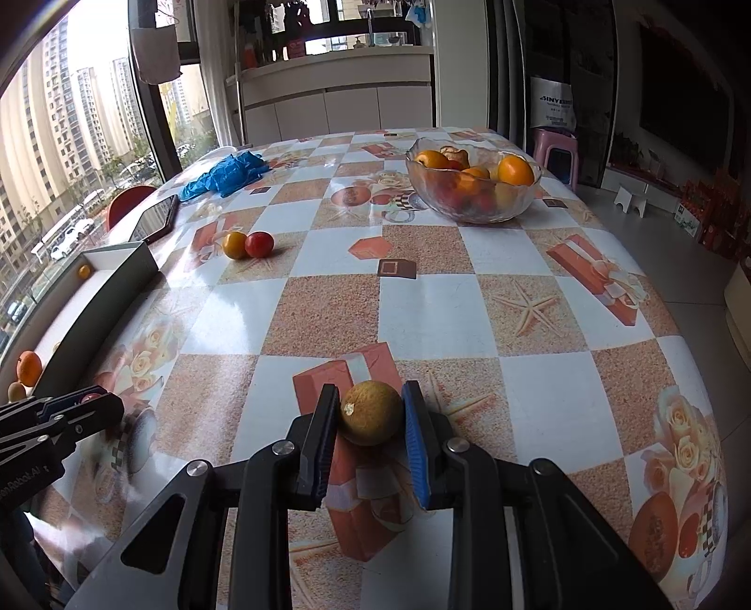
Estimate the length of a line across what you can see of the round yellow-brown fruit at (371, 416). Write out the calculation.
Actual size ≈ 2.7 cm
Edge pixels: (371, 447), (372, 379)
Size in pixels = √((372 - 371)² + (447 - 379)²) = 68 px
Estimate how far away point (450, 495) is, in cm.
6.5
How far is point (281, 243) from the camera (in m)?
0.227
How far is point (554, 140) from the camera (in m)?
1.089
